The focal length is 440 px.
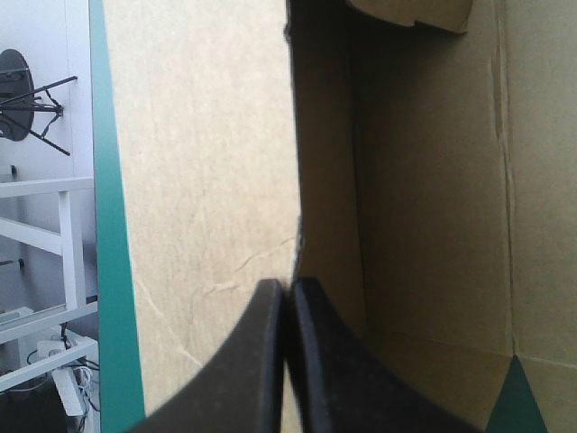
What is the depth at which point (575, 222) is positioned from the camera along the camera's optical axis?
0.750ft

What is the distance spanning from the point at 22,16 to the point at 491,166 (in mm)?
2773

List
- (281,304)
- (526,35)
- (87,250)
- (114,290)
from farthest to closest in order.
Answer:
(87,250)
(114,290)
(526,35)
(281,304)

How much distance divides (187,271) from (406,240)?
0.187m

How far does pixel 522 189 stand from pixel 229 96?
18.9 cm

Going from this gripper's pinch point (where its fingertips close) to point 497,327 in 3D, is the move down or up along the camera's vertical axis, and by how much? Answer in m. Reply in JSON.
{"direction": "down", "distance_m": 0.045}

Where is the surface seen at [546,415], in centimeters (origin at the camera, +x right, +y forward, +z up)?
(14.8, 25.4, -12.5)

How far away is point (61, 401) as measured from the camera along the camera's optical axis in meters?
2.065

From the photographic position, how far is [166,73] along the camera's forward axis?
0.436 ft

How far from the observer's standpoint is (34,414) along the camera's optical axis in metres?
1.960

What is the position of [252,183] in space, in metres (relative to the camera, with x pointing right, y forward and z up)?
(-0.008, 0.117, 0.003)

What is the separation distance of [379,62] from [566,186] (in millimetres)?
127

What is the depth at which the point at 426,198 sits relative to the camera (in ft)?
0.908

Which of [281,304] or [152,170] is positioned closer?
[281,304]

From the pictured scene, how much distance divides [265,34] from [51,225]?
8.318 feet

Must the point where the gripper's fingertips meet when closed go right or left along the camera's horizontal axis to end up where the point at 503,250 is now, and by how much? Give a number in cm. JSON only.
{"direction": "right", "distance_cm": 12.0}

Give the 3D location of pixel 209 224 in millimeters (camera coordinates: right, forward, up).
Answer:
(-22, 128, -9)

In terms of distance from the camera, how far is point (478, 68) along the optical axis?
0.808ft

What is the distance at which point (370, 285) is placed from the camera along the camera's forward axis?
308mm

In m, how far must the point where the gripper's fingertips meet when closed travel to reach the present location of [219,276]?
0.023

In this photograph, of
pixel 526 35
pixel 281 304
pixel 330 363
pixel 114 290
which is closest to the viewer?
pixel 330 363

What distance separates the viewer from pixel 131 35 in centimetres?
14.2

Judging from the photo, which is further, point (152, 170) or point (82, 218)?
point (82, 218)

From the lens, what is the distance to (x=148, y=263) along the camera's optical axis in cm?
14.9

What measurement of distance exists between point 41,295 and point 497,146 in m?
2.808

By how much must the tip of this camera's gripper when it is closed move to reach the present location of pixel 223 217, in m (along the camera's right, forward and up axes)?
(-0.019, 0.005, 0.025)

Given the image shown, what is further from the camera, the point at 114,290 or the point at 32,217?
the point at 32,217
